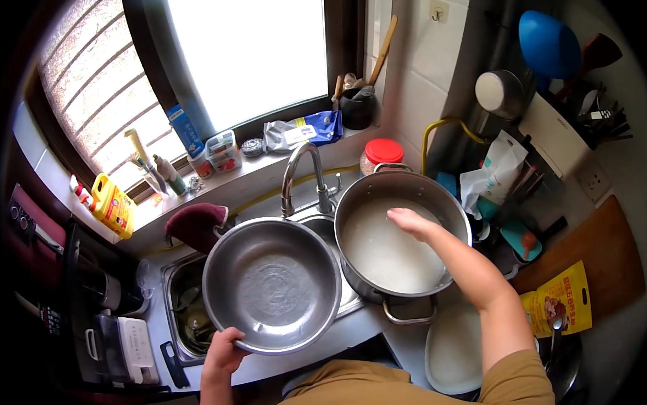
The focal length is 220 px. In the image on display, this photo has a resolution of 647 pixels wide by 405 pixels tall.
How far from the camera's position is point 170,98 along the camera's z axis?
0.46 m

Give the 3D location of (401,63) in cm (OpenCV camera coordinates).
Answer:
(21.8, -40.6, 51.1)

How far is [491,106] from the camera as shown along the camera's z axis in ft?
1.03

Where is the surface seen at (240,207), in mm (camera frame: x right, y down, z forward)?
(-282, 15, 701)

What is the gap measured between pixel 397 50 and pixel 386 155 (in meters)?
0.32

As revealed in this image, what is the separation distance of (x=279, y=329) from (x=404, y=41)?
0.78 meters

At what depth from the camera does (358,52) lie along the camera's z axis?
0.58 meters

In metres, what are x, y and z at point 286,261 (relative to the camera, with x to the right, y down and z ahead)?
(-0.088, 0.139, 0.500)

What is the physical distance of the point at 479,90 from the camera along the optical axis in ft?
1.06

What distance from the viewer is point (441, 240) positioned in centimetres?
36.2

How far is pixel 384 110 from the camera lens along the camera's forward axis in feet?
2.13

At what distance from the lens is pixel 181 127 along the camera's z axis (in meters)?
0.48

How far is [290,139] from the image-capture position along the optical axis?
65.9cm

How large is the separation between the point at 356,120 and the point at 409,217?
16.29 inches

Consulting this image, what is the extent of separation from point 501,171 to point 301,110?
638 mm

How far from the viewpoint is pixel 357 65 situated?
2.056ft

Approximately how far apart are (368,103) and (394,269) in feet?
1.67
